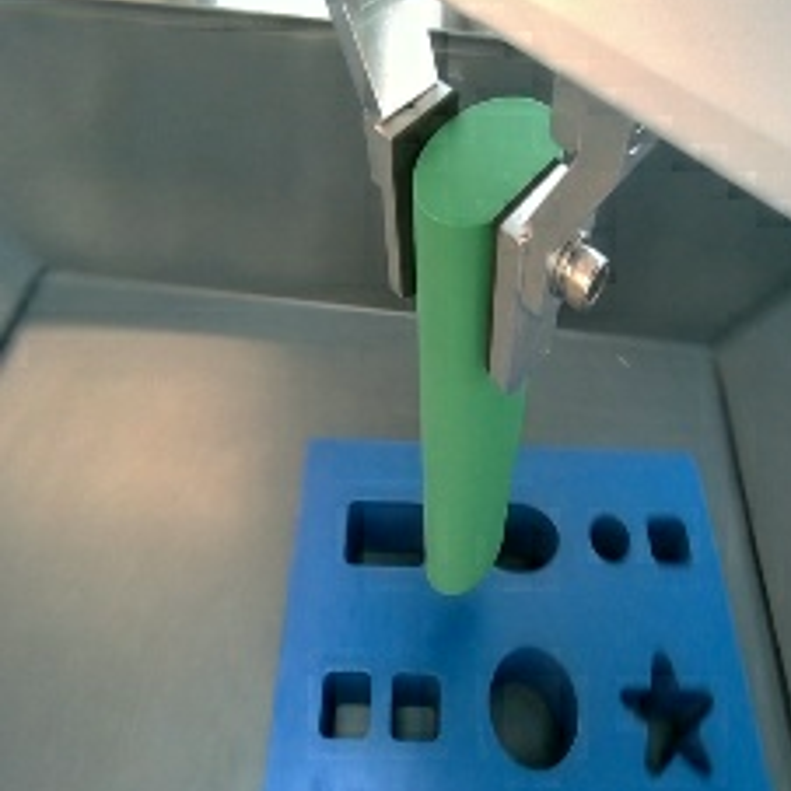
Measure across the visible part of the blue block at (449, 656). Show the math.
Actual span: about 22.8 cm
Edges: (281, 656), (736, 656)
Apparent span = 736 - 281 = 455 px
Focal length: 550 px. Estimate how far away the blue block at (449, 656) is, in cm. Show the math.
Depth = focal length * actual span / apparent span = 550 * 22.8 / 455 = 27.6 cm
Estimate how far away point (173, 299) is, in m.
0.427
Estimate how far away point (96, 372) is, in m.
0.393
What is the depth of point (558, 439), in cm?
38.7
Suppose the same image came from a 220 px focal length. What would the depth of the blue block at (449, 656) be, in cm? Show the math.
Depth = focal length * actual span / apparent span = 220 * 22.8 / 455 = 11.0 cm
